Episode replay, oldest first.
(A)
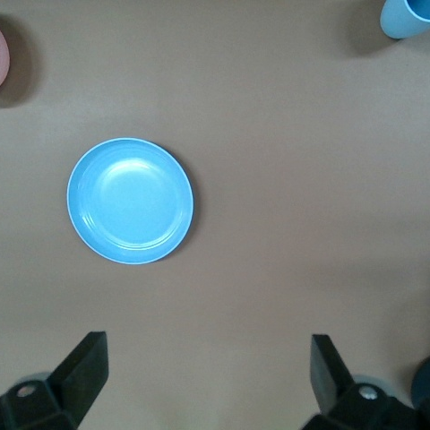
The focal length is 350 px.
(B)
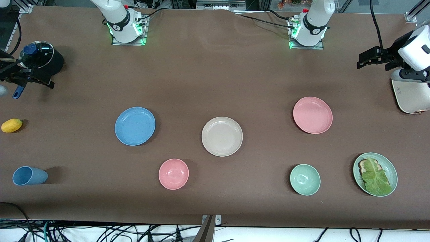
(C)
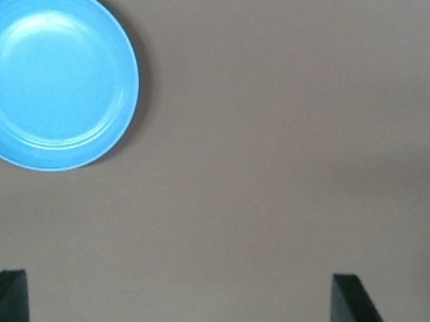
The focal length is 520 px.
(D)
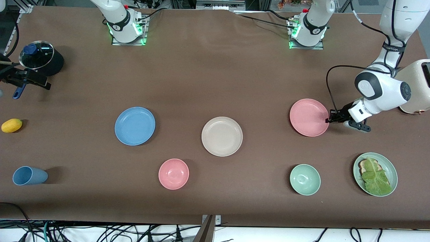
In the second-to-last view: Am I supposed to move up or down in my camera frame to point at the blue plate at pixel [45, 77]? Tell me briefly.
Up, in the camera frame.
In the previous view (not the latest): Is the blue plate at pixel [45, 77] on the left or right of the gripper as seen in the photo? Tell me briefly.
Looks like left.
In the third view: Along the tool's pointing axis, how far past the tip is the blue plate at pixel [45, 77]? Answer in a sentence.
The blue plate at pixel [45, 77] is 39.6 cm ahead.
